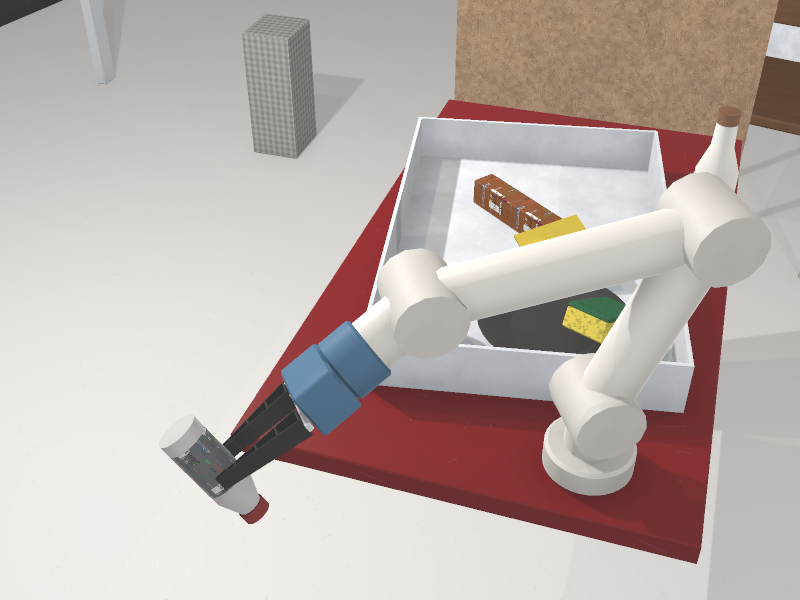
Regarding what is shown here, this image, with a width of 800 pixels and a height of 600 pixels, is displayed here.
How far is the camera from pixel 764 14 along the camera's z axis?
168.7cm

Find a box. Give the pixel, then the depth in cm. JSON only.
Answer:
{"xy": [510, 204], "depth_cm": 149.1}

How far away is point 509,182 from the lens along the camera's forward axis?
162.3cm

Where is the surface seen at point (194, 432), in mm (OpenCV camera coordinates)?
(-204, 132, 963)

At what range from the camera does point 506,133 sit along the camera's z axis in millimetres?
1649

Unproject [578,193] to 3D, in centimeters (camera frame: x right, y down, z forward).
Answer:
(29.3, -17.5, 159.4)

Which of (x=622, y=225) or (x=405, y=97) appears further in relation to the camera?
(x=405, y=97)

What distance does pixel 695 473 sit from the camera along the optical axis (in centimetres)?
110.8

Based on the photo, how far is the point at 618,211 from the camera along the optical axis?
154.9 cm

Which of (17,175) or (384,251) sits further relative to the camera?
(17,175)

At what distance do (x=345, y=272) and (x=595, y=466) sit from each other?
51.3 cm

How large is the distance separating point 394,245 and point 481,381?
0.992 ft

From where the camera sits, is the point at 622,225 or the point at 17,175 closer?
the point at 622,225

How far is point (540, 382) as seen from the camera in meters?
1.189

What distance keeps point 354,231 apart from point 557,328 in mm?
1726

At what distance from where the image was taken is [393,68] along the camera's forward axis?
393.6 cm

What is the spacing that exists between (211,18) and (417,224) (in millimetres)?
3201

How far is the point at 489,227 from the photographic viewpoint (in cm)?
151.4
